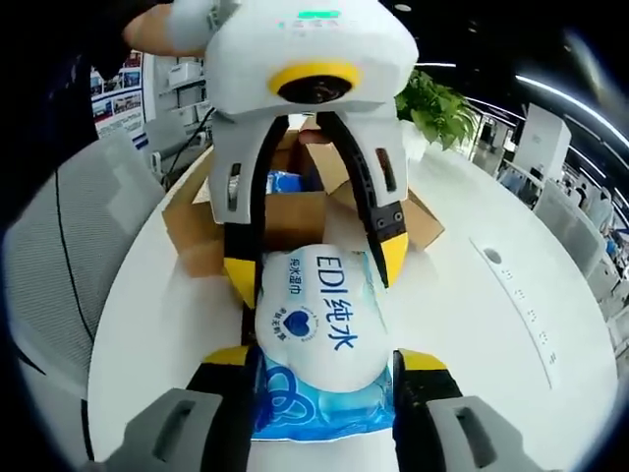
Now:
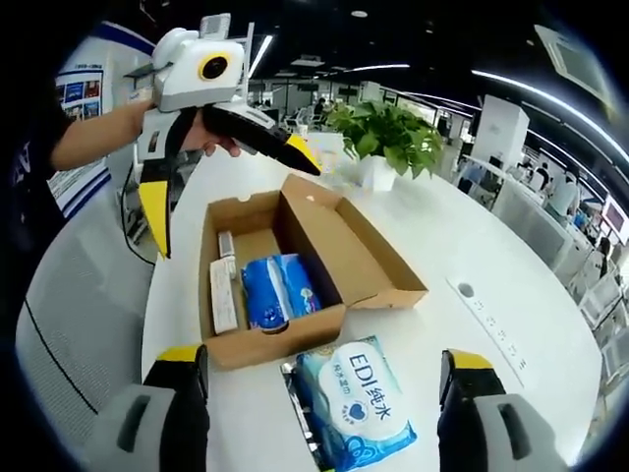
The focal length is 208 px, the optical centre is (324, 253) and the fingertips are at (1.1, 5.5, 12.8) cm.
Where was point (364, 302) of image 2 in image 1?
[345, 188]
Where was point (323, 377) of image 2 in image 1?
[270, 267]
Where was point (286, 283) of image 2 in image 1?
[275, 187]
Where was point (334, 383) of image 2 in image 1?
[281, 278]
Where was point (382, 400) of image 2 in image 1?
[347, 320]
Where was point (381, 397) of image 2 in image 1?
[347, 315]
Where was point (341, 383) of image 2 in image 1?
[291, 280]
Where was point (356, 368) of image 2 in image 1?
[321, 269]
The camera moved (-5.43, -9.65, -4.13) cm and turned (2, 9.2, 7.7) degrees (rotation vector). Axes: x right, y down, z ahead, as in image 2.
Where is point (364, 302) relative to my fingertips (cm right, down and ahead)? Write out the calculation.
Same point in image 1: (345, 188)
Lens distortion: small
With the camera's turn undone = (345, 188) rotated by (-2, -9.2, -7.7) degrees = (303, 196)
Parallax in y = 196 - 302 = -106 px
Pixels from centre = 196 - 253 = -57 px
Depth = (focal length * move down - pixels from centre * move ahead) / parallax = (208 * (-9.65) - (-57) * (-4.13)) / (-106) = (-2007.2 - 235.41) / (-106) = -2242.61 / (-106) = 21.2 cm
Right of the camera ~ 4.2 cm
Down from the camera ~ 5.1 cm
From the fingertips = (right, down, depth) - fingertips = (4.2, 5.1, 21.2) - (1.1, 5.5, 12.8) = (3.1, -0.4, 8.4) cm
Between the fingers? no
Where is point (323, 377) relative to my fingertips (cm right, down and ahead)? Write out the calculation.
Same point in image 1: (270, 267)
Lens distortion: too large to triangulate
Estimated depth ~ 17.1 cm
Right of the camera ~ 0.0 cm
Down from the camera ~ 11.6 cm
From the fingertips = (right, down, depth) - fingertips = (0.0, 11.6, 17.1) - (1.1, 5.5, 12.8) = (-1.1, 6.1, 4.3) cm
Between the fingers? no
